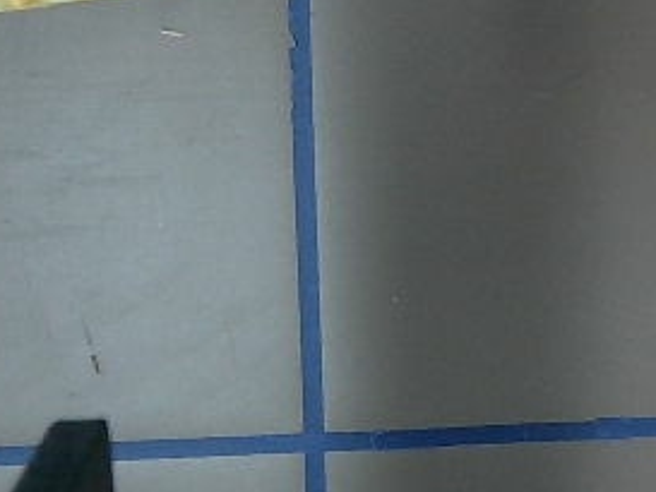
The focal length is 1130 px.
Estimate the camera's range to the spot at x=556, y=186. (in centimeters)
52.0 cm
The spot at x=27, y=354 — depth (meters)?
0.543 m
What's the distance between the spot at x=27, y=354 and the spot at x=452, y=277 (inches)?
8.0 in
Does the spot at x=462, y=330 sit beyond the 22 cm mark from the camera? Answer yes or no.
yes
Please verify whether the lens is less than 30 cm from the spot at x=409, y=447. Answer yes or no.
no
